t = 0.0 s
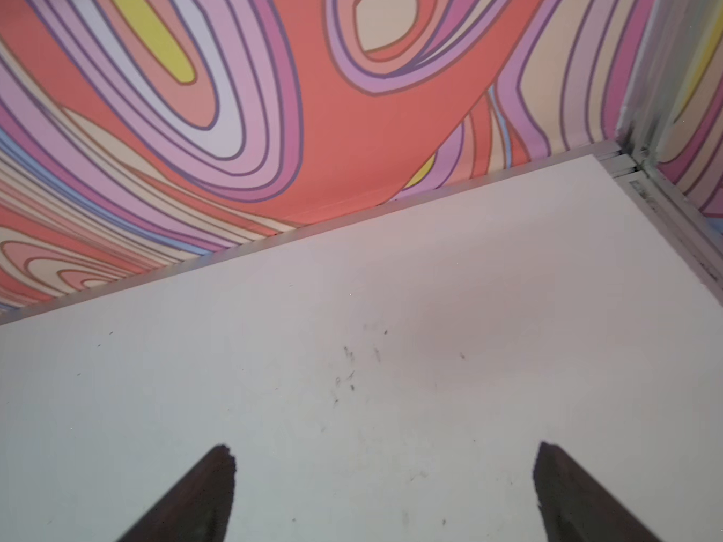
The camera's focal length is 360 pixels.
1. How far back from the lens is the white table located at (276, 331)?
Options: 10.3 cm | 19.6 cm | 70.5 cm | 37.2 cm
37.2 cm
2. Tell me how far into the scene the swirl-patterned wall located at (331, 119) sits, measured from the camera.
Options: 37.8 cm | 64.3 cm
37.8 cm
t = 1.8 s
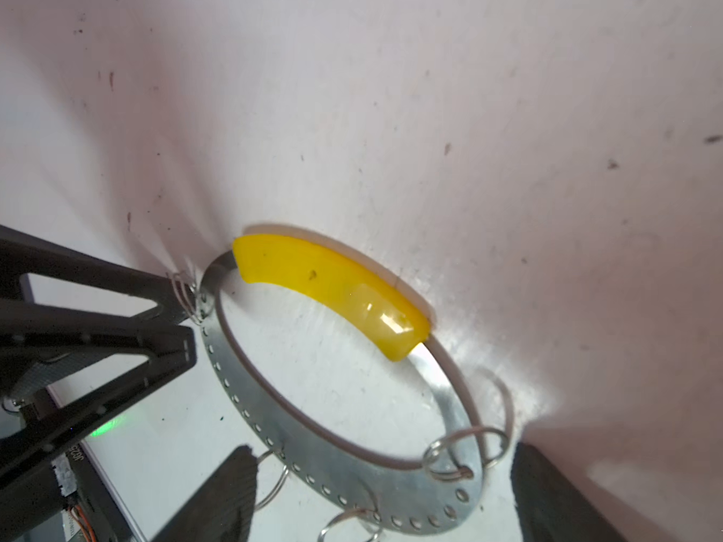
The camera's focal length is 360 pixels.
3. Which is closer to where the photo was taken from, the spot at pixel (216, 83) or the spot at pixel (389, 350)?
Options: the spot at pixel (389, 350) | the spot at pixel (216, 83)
the spot at pixel (389, 350)
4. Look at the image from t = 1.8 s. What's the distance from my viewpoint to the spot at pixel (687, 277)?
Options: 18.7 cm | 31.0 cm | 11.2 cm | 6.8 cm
6.8 cm
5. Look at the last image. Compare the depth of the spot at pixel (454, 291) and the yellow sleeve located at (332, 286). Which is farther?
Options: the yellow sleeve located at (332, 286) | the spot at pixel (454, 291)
the yellow sleeve located at (332, 286)
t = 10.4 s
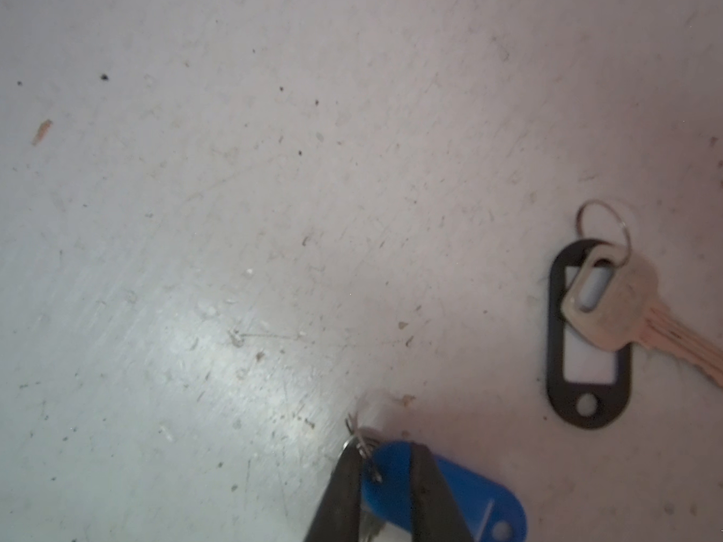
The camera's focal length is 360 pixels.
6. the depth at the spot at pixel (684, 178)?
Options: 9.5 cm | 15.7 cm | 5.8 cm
9.5 cm
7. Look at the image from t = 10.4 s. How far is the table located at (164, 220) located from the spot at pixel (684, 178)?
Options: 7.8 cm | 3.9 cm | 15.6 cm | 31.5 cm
15.6 cm
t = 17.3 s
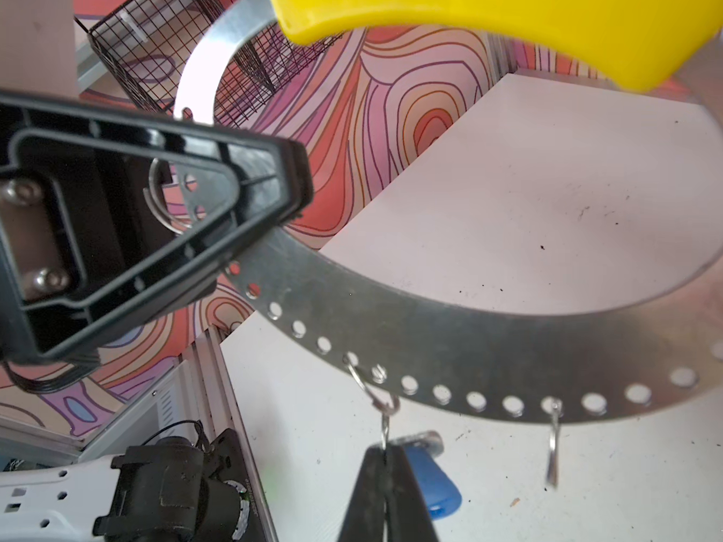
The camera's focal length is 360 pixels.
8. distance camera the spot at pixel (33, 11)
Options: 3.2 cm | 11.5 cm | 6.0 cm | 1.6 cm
11.5 cm
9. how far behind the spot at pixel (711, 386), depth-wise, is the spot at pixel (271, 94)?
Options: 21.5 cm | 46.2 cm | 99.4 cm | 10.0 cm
46.2 cm
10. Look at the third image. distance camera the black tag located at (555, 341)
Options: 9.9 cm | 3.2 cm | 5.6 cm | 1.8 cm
9.9 cm
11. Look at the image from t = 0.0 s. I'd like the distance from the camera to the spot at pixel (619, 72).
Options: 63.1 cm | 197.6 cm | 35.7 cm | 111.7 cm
35.7 cm
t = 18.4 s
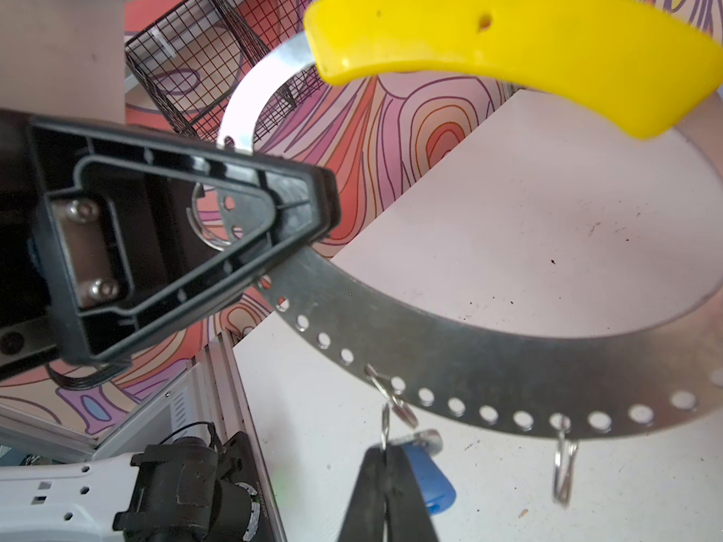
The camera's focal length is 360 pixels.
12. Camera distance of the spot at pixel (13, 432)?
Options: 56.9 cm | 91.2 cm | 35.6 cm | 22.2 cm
56.9 cm
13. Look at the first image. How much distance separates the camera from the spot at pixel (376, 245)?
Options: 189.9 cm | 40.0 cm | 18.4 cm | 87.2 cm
40.0 cm
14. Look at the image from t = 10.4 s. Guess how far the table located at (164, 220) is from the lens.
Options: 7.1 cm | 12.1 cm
12.1 cm
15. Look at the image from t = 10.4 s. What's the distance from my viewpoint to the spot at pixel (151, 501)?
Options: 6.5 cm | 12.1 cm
12.1 cm
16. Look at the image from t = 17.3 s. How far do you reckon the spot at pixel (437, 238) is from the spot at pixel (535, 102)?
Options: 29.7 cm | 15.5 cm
29.7 cm
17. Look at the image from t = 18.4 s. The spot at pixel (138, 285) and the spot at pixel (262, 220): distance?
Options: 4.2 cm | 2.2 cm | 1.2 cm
4.2 cm
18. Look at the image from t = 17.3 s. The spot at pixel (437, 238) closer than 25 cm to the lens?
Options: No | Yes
No
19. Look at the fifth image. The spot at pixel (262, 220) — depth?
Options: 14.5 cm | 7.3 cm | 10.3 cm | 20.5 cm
10.3 cm
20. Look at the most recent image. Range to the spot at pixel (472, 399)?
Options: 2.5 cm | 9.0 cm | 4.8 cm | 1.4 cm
9.0 cm
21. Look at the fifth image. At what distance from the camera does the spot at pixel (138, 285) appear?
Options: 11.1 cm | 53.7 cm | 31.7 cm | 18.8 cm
11.1 cm
